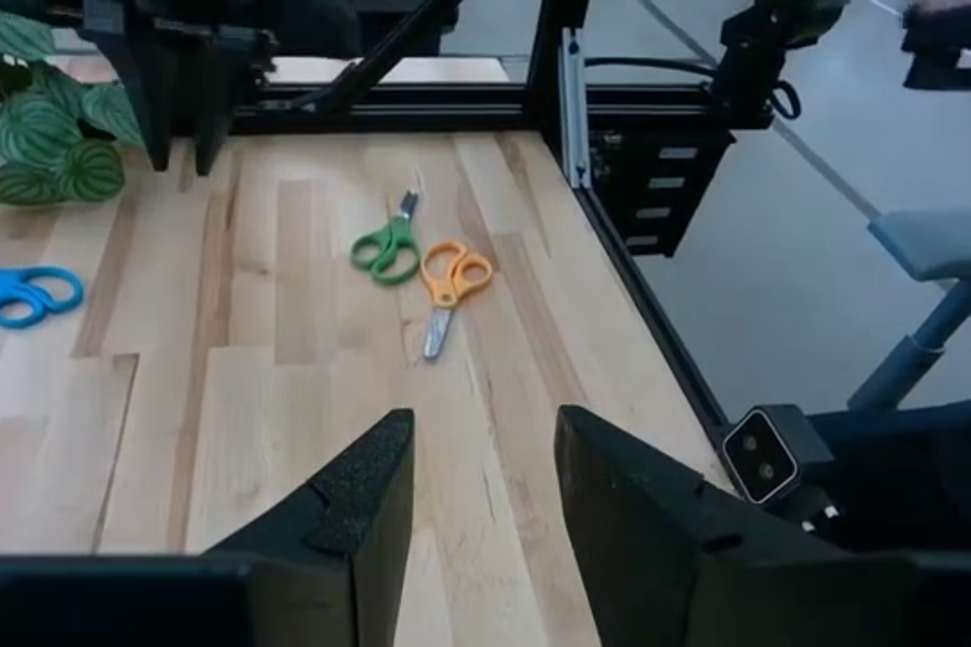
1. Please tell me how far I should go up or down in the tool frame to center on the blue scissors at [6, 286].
Down: 2.2 in
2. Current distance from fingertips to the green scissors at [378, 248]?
Approximately 15.0 in
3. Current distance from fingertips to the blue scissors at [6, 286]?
Approximately 17.1 in
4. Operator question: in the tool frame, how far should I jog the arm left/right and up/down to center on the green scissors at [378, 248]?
Left: 2.2 in, down: 1.8 in
